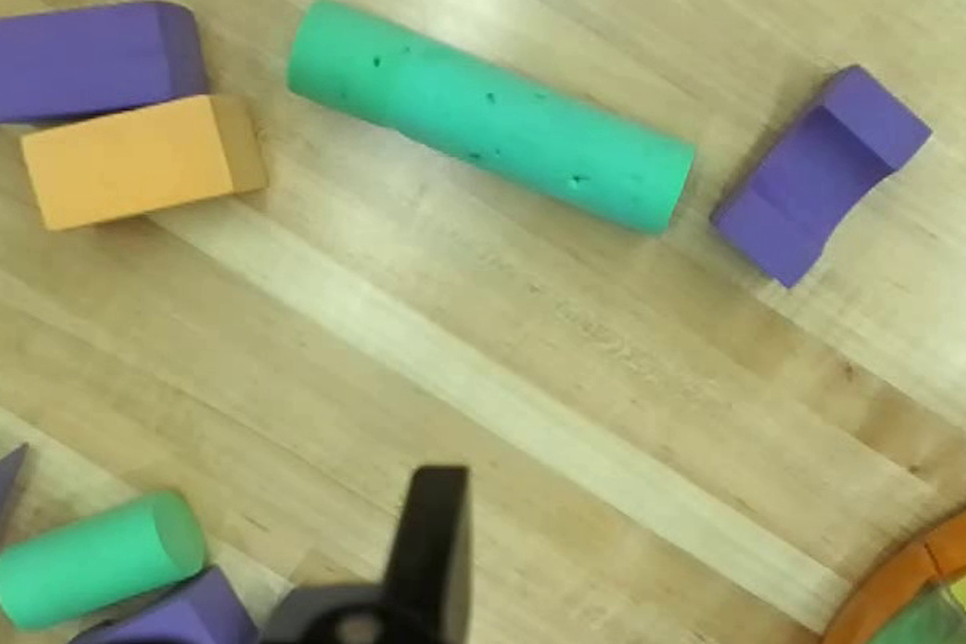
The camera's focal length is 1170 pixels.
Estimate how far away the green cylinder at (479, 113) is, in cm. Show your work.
True span ≈ 15.5 cm
Edge pixels: (295, 38), (679, 194)
Span in pixels = √((679 − 295)² + (194 − 38)²) = 414 px
Depth = focal length × true span / span in pixels = 1170 × 15.5 / 414 = 43.8 cm
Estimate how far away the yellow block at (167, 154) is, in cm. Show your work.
True span ≈ 8.6 cm
Edge pixels: (33, 183), (255, 136)
Span in pixels = √((255 − 33)² + (183 − 136)²) = 227 px
Depth = focal length × true span / span in pixels = 1170 × 8.6 / 227 = 44.3 cm
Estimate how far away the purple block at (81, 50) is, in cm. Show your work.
True span ≈ 3.8 cm
Edge pixels: (77, 10), (89, 113)
Span in pixels = √((89 − 77)² + (113 − 10)²) = 104 px
Depth = focal length × true span / span in pixels = 1170 × 3.8 / 104 = 42.8 cm
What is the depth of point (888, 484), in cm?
48.8
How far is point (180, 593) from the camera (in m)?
0.49
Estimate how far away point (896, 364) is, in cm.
48.1
